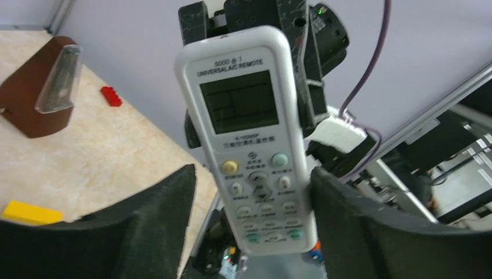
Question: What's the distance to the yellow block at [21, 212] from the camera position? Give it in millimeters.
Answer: Around 392 mm.

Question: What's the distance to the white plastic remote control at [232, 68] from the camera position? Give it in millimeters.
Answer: Around 102 mm.

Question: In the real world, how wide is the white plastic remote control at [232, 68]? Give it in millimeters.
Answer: About 46 mm.

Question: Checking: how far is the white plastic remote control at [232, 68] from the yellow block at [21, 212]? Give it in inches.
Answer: roughly 18.9 in

